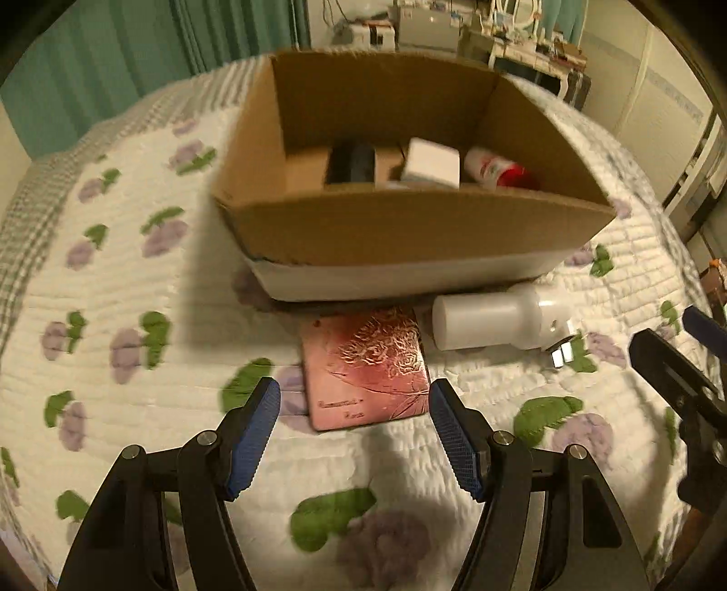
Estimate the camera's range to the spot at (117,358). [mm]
154
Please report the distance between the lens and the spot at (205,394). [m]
0.146
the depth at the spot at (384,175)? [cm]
22.9
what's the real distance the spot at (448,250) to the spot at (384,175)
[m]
0.139
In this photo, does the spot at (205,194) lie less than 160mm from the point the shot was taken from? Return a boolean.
False
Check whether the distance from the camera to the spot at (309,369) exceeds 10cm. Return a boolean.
True
